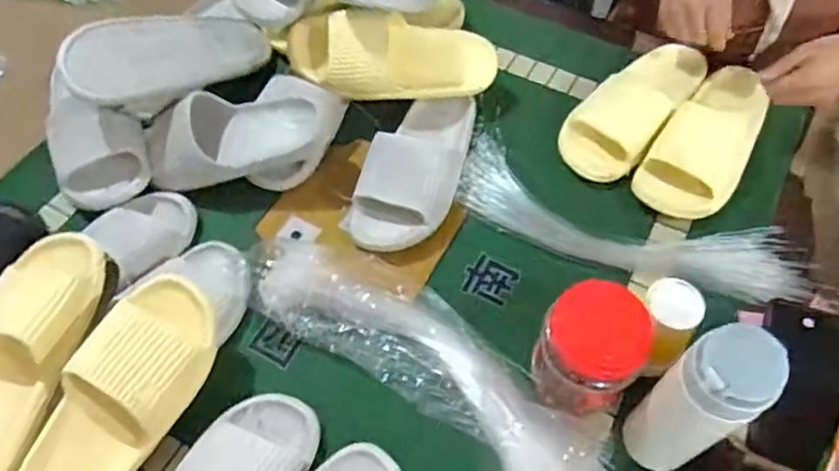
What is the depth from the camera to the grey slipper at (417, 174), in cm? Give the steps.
Edges: (436, 99), (384, 252)
Actual size across the line of sight ≈ 20.2 cm
Size in the image = sqrt((436 - 384)^2 + (252 - 99)^2) = 162 px
Focal length ≈ 630 px
Depth = focal length * actual size / size in the image = 630 * 20.2 / 162 = 78.6 cm
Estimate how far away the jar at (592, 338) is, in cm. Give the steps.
Edges: (591, 278), (591, 413)
Actual size across the line of sight ≈ 12.7 cm
Size in the image = 413 - 278 = 135 px
Depth = focal length * actual size / size in the image = 630 * 12.7 / 135 = 59.3 cm
